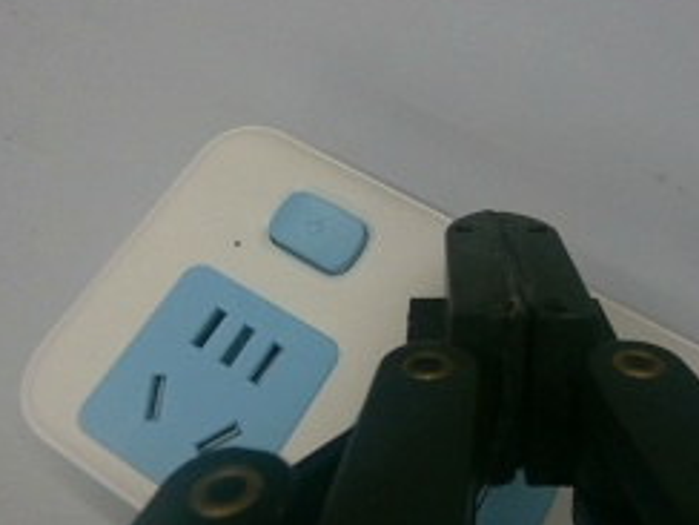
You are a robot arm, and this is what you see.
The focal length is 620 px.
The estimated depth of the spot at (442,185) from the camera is 6.0 in.
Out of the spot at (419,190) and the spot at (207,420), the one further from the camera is the spot at (419,190).
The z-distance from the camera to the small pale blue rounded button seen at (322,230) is 4.6 in.
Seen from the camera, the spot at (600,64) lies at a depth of 6.2 in.
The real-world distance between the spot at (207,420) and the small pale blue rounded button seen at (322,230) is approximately 1.5 in.
